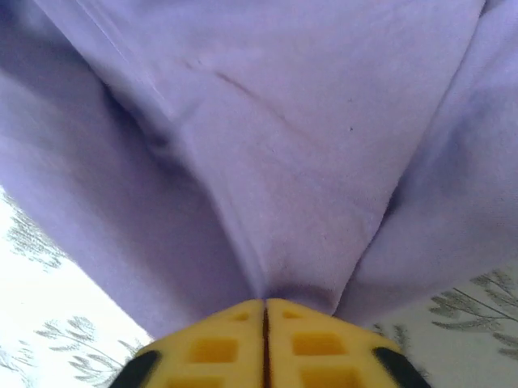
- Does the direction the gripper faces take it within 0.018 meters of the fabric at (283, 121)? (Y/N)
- N
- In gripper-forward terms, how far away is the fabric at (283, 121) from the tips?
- 0.067 meters
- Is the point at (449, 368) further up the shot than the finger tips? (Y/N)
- N
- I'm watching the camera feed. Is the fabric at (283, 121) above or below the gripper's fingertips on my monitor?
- above
